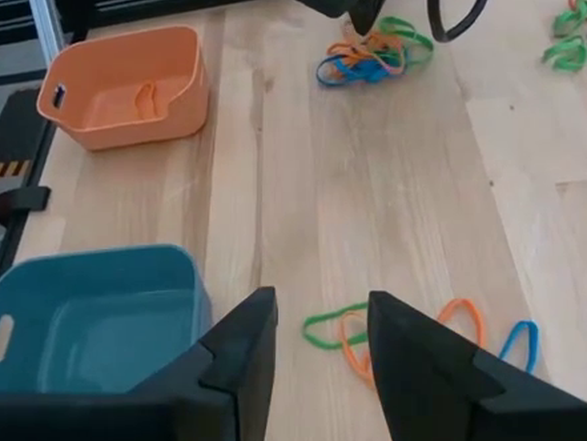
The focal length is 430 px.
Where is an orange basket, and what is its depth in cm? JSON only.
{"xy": [125, 89], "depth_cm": 46.8}
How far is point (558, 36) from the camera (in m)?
0.410
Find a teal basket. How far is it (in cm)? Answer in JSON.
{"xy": [95, 315], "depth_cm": 34.4}
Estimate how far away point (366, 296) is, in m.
0.317
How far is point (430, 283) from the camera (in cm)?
31.3
